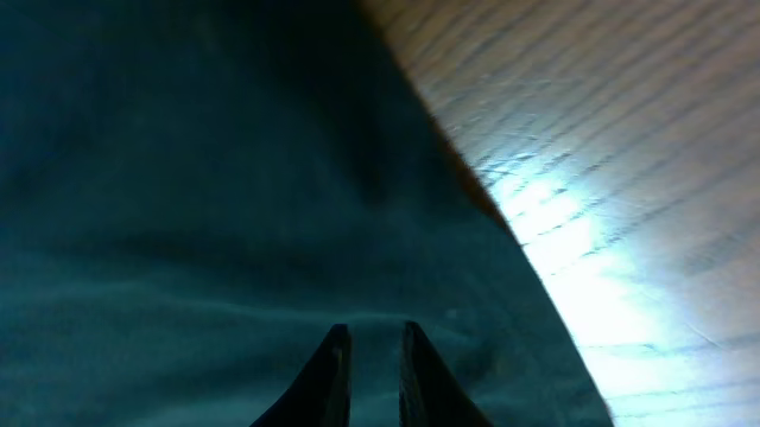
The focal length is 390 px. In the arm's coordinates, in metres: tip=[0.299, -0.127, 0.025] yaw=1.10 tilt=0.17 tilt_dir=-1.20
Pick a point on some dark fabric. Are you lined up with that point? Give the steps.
Dark fabric: pixel (239, 212)
Spot straight below the gripper: (389, 259)
Error right in the image ≈ -0.047 m
Error up in the image ≈ 0.015 m
Image right, in the arm's axes = (cos(yaw), sin(yaw)) = (cos(1.10), sin(1.10)) = (0.454, 0.891)
Image up, in the arm's axes = (-sin(yaw), cos(yaw)) = (-0.891, 0.454)
Move = error right · image right + error up · image up = -0.047 · (0.454, 0.891) + 0.015 · (-0.891, 0.454) = (-0.035, -0.035) m
Target = tip + move = (0.299, -0.127) + (-0.035, -0.035) = (0.264, -0.162) m
Distance to move = √((-0.035)² + (-0.035)²) = 0.049 m
Lined up (within 0.02 m)? 0.049 ≥ 0.02, so no
